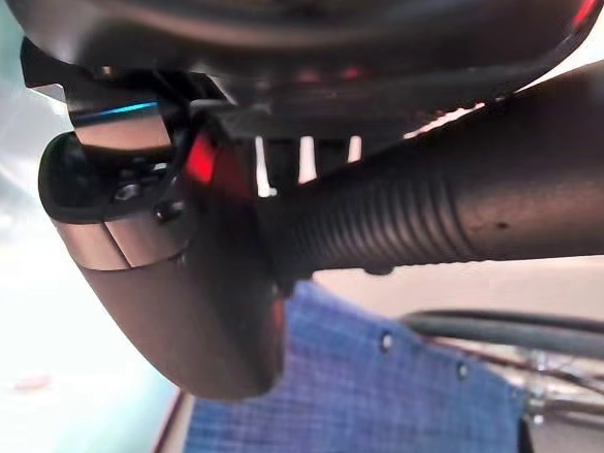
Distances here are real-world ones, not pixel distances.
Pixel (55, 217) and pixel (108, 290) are 1.7 centimeters apart.
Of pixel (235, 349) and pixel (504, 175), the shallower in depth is pixel (504, 175).
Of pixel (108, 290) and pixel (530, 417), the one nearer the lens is pixel (108, 290).
